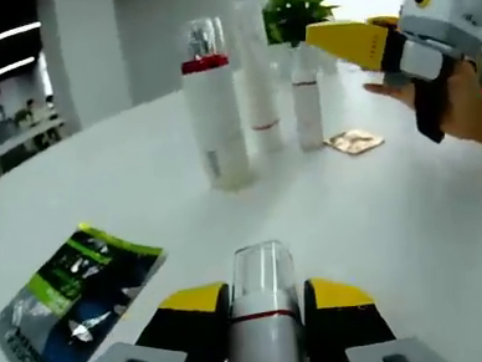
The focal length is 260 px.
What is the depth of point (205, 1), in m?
2.426
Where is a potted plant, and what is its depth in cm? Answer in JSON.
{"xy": [291, 9], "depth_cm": 81.5}
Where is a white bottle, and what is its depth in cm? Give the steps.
Pixel: (304, 71)
Endpoints: (300, 46), (312, 149)
Size in the image = sqrt((312 - 300)^2 + (149 - 46)^2) = 104 px
Actual size ≈ 12.2 cm
Distance from the camera = focal length * actual size / size in the image = 260 * 12.2 / 104 = 30.5 cm
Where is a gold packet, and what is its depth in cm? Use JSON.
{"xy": [352, 141], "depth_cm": 31.9}
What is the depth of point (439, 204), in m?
0.181
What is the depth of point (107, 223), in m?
0.236
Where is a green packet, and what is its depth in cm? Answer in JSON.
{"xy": [85, 309], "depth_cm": 13.4}
